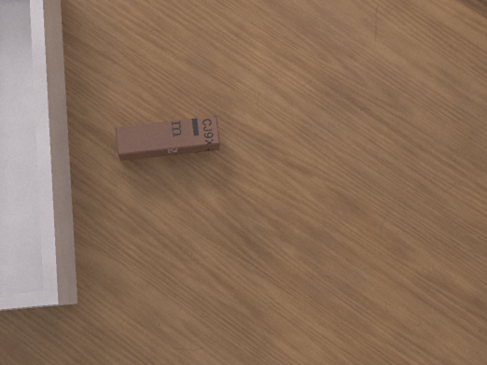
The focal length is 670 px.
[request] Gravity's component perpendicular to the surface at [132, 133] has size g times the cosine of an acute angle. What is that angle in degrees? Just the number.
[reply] 0
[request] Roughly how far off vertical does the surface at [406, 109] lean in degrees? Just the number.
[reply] 90
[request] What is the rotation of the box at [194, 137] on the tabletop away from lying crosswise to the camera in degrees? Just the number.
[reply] 7
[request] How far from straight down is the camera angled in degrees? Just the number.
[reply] 11
